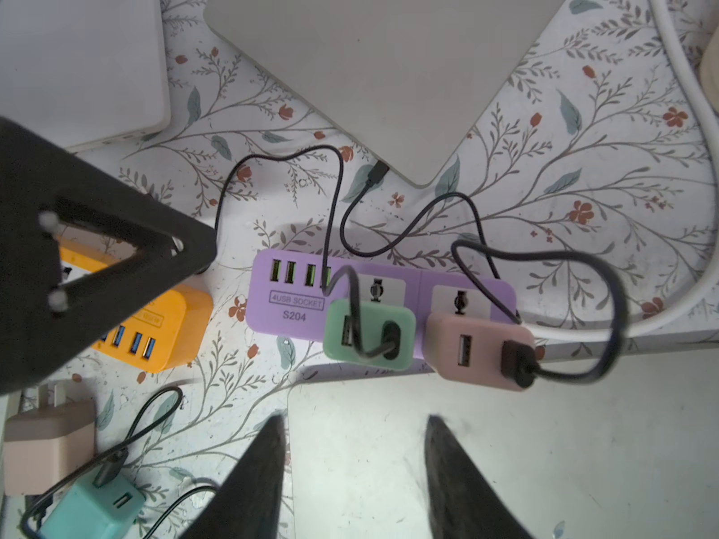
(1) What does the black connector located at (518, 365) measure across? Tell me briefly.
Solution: Roughly 14 millimetres.
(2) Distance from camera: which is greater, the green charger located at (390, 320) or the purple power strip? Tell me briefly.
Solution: The purple power strip sits farther back.
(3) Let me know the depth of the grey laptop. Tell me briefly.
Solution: Somewhere near 214 millimetres.
